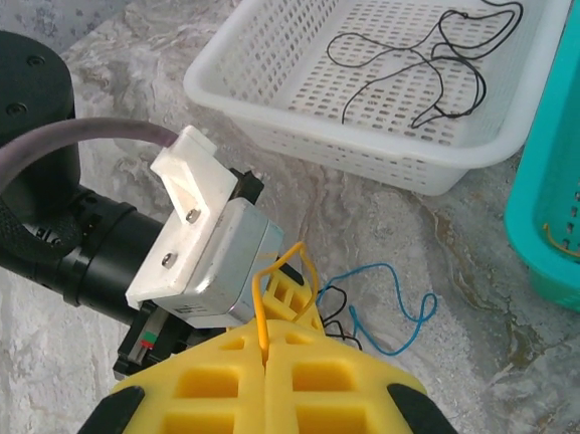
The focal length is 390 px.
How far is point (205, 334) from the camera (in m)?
0.181
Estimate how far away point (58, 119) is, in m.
0.143
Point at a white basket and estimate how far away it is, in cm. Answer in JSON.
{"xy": [263, 71], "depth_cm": 40.9}
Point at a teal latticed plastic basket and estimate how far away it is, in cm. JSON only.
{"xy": [554, 203], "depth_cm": 30.1}
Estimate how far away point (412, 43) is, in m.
0.437
